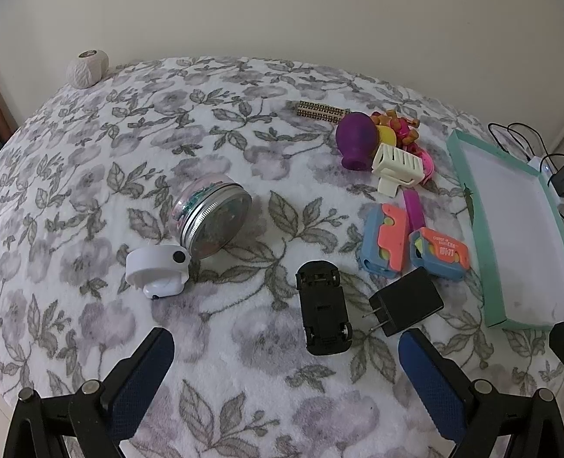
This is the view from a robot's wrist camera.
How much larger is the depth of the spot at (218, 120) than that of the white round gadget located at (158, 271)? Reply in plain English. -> From the camera, the spot at (218, 120) is more distant than the white round gadget located at (158, 271) by 160 millimeters.
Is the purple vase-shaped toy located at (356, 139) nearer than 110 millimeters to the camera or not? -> No
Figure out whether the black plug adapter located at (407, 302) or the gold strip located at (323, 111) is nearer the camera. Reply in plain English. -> Between the gold strip located at (323, 111) and the black plug adapter located at (407, 302), the lens is nearest to the black plug adapter.
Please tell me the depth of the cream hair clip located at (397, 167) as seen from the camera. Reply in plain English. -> Judging by eye, the cream hair clip located at (397, 167) is 249 millimeters from the camera.
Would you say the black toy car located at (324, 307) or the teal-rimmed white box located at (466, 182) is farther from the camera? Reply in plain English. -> Between the black toy car located at (324, 307) and the teal-rimmed white box located at (466, 182), the greater distance from the camera belongs to the teal-rimmed white box.
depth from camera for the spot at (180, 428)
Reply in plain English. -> Judging by eye, the spot at (180, 428) is 151 millimeters from the camera.
